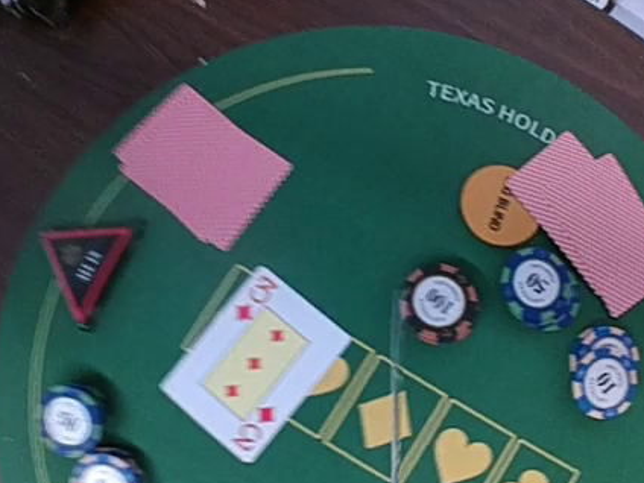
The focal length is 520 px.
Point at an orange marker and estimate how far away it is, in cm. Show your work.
Position in the image: (497, 207)
Opposite edges: (478, 168), (511, 247)
Size in the image = sqrt((511 - 478)^2 + (247 - 168)^2) = 86 px
Real size ≈ 5.0 cm
Depth = focal length * real size / size in the image = 520 * 5.0 / 86 = 30.2 cm
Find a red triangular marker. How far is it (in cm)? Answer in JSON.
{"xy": [87, 268], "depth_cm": 25.8}
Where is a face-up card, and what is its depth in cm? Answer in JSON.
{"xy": [255, 363], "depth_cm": 26.4}
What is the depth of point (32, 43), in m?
0.301
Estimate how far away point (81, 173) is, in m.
0.279
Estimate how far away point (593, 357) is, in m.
0.265
